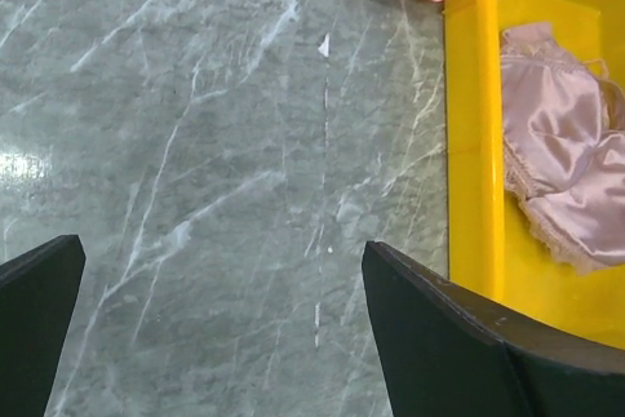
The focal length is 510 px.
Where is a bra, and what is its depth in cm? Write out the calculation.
Location: (580, 174)
Edges: (576, 58), (584, 271)
Apparent size = √((584 - 576)² + (271 - 58)²) = 213 px
Real size ≈ 20.0 cm
Depth = focal length · real size / apparent size = 510 · 20.0 / 213 = 47.9 cm
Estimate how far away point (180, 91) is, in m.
0.359
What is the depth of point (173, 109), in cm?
35.6
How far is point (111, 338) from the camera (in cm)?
33.1
